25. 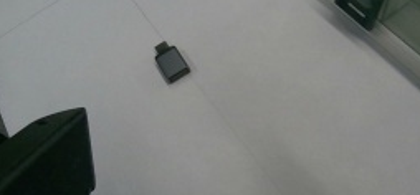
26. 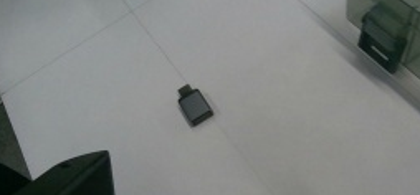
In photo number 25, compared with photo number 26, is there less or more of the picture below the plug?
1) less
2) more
2) more
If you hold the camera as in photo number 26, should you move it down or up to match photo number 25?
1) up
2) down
2) down
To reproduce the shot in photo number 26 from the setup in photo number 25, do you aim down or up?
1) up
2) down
1) up
